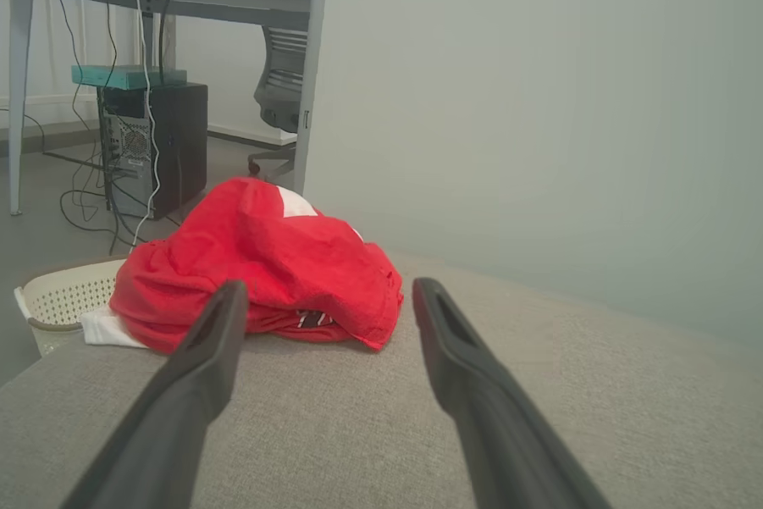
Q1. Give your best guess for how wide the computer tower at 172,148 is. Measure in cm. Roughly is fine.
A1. 38

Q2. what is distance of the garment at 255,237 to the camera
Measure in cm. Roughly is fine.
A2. 34

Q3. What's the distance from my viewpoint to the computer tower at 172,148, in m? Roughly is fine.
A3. 1.44

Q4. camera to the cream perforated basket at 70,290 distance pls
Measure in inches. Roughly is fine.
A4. 35

